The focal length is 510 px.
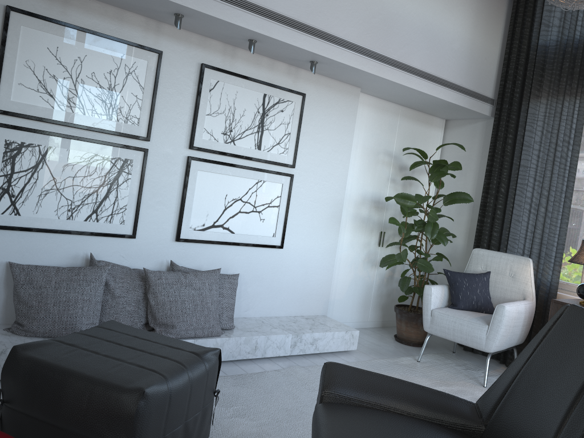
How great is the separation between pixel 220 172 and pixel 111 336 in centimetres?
143

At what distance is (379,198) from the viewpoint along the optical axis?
165 inches

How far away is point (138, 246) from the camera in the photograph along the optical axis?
9.66 feet

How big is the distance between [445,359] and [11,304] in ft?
9.29

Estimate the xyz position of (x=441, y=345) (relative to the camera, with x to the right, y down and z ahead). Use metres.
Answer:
(1.19, 1.17, 4.03)

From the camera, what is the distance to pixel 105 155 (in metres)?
2.77

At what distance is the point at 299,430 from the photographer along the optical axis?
2210mm

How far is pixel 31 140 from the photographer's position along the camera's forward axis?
256cm

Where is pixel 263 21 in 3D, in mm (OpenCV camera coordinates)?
(-162, -992, 2837)

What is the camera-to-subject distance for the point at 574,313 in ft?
4.89

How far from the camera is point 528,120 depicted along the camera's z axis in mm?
3804

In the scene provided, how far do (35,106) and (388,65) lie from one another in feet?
7.13

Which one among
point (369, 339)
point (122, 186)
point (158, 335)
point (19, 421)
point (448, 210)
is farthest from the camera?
point (448, 210)

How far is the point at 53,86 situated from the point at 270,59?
1360mm

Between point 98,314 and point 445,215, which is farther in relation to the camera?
point 445,215

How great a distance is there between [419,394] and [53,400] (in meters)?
1.19

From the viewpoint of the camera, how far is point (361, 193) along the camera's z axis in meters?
4.06

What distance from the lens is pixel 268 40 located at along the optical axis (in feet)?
9.68

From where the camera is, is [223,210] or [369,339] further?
[369,339]

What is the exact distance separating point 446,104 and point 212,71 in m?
1.88

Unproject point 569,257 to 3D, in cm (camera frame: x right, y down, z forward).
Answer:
(198, 42, 360)

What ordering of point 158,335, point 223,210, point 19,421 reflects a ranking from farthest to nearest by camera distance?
point 223,210 → point 158,335 → point 19,421

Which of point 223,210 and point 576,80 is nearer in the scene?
point 223,210
